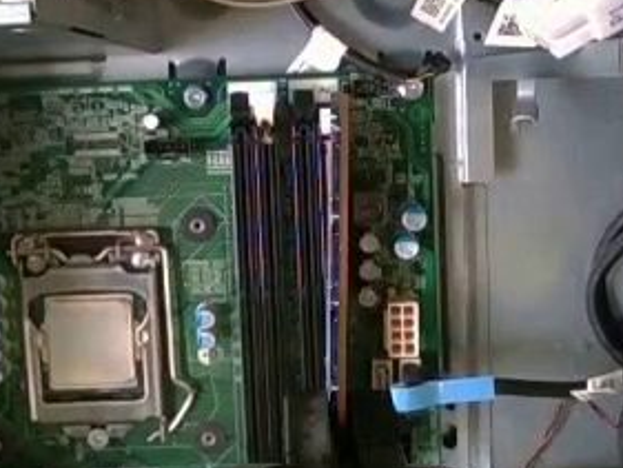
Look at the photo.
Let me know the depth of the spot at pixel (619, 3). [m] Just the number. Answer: 0.173
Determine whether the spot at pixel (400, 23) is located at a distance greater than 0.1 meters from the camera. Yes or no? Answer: Yes
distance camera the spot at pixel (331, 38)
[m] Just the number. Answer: 0.289
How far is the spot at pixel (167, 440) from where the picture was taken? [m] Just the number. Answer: 0.310
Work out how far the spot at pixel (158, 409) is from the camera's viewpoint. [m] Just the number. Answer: 0.306
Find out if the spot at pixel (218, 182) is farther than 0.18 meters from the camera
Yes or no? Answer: Yes
